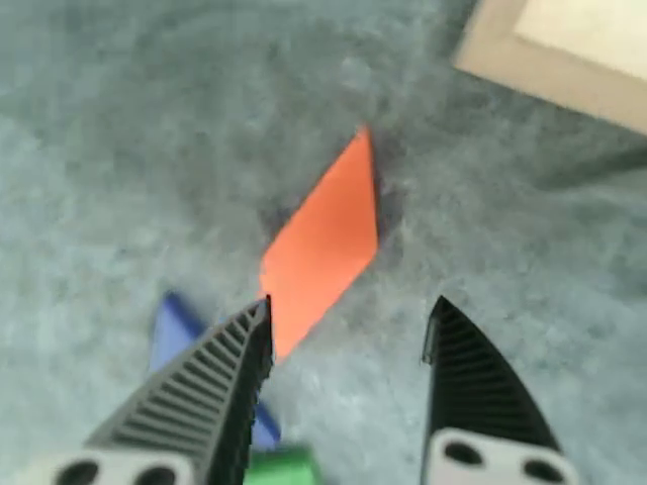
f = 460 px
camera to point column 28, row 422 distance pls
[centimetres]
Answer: Somewhere near 18 cm.
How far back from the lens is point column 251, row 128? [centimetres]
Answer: The depth is 12 cm.
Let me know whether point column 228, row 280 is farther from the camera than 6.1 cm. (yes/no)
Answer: Yes
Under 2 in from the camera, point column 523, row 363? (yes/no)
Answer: No
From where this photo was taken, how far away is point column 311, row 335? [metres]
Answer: It's about 0.15 m away.
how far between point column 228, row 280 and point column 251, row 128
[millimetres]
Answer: About 46 mm apart.
